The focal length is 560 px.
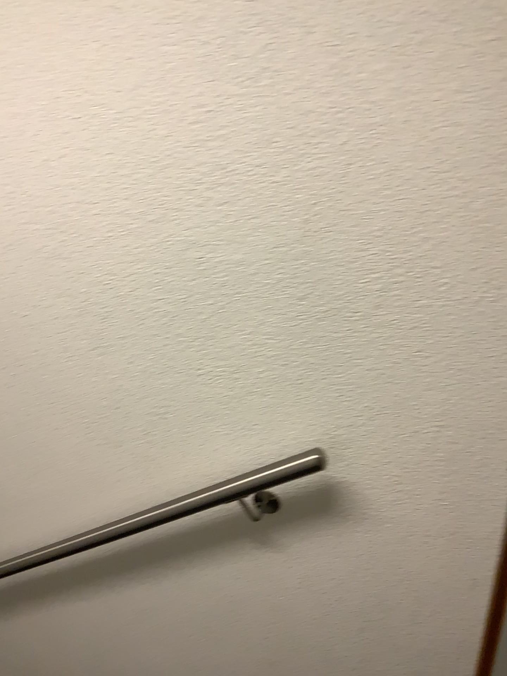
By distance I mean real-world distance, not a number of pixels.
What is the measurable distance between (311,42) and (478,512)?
0.86 meters

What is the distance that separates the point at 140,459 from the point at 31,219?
0.55 metres

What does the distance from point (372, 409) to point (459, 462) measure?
0.60 ft

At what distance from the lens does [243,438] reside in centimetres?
115

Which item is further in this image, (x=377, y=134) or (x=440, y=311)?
(x=440, y=311)

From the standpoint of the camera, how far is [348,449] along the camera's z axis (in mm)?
1074

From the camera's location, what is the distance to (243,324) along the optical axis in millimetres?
1045

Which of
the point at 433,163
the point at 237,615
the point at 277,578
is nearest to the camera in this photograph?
the point at 433,163

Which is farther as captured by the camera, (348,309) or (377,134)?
(348,309)

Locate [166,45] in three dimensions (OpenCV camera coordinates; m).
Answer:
(-0.14, -0.46, 0.90)

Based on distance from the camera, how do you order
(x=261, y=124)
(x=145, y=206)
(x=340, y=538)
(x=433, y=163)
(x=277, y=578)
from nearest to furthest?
(x=433, y=163)
(x=261, y=124)
(x=145, y=206)
(x=340, y=538)
(x=277, y=578)

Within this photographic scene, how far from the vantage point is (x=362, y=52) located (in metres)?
0.81

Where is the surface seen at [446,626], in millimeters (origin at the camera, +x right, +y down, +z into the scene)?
(398, 606, 1152)

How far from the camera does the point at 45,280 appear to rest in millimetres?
1130

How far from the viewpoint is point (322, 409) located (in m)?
1.06

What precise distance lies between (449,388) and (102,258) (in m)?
0.68

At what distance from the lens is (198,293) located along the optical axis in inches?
41.3

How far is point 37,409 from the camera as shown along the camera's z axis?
4.18 ft

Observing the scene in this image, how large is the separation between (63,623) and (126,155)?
1.30 meters

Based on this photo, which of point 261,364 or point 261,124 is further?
point 261,364

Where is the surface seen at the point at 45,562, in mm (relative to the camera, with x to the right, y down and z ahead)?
(-547, 612, 1481)

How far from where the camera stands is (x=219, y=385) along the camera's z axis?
111cm

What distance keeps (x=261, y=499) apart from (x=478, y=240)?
2.16ft
